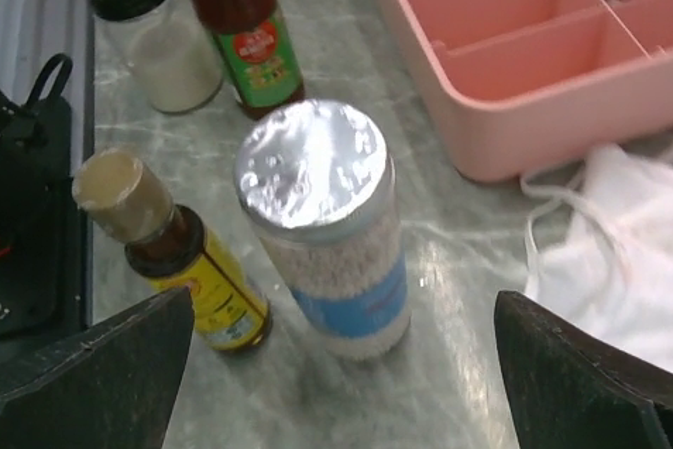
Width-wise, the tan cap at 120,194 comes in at 36mm.
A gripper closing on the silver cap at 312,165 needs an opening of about 55mm.
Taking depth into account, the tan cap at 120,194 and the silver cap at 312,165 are 70mm apart.
